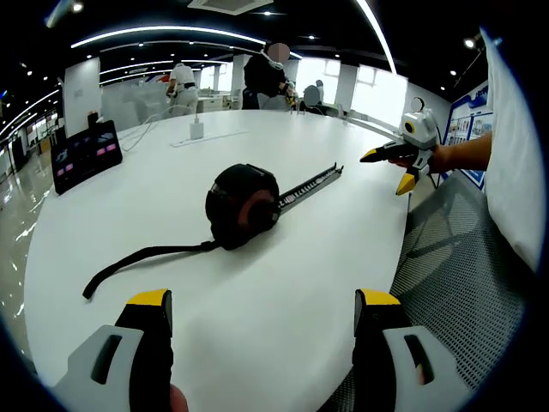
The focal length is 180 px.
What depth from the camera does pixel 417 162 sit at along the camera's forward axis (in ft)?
0.861

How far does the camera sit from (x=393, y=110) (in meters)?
3.589

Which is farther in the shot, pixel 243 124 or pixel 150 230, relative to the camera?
pixel 243 124

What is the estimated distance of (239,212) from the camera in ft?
0.548

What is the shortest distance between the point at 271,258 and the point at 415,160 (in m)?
0.361

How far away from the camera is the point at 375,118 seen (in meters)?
4.012

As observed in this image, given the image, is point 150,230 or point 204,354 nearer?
point 204,354

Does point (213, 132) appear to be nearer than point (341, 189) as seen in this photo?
No

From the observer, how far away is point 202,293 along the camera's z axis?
15.0cm

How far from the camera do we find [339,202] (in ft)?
1.014

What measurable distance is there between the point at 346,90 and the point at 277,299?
5.800 m

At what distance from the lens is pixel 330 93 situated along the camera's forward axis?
445.6 cm

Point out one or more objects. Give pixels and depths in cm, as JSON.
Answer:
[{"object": "tape", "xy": [242, 205], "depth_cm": 16.6}, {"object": "blade", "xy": [309, 184], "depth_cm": 32.3}]

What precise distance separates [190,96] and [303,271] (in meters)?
2.733

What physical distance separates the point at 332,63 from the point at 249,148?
5842 mm

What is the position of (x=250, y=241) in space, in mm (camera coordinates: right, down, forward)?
(-24, 39, 213)

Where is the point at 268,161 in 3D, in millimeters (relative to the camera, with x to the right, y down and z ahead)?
(-6, -110, 416)

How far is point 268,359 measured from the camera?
0.108 metres
